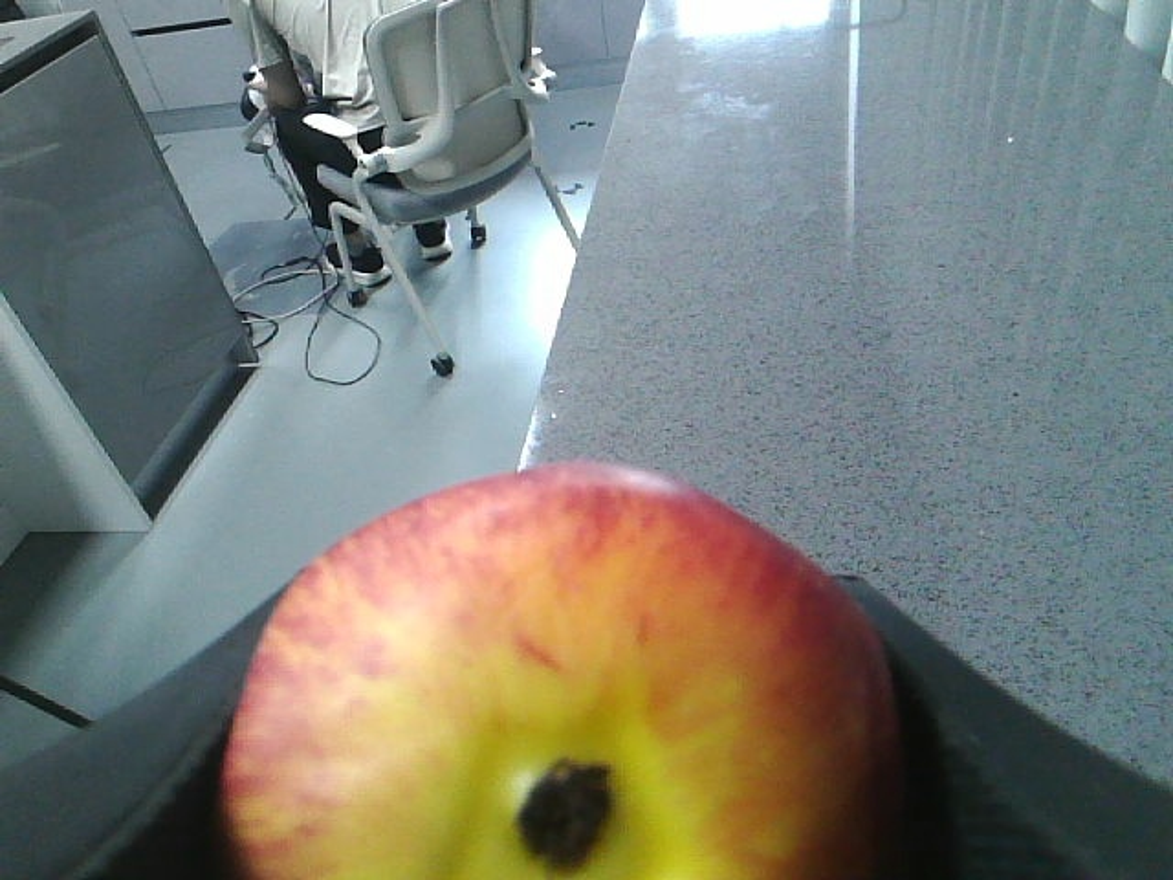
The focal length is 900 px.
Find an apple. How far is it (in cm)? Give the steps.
Pixel: (570, 642)
Endpoints: (250, 671), (889, 671)
Size in the image = 889 - 250 = 639 px
Real size ≈ 6.1 cm
Distance = focal length · real size / size in the image = 900 · 6.1 / 639 = 8.6 cm
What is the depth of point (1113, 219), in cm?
83.9
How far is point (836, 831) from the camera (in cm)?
7.8
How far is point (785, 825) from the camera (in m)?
0.075
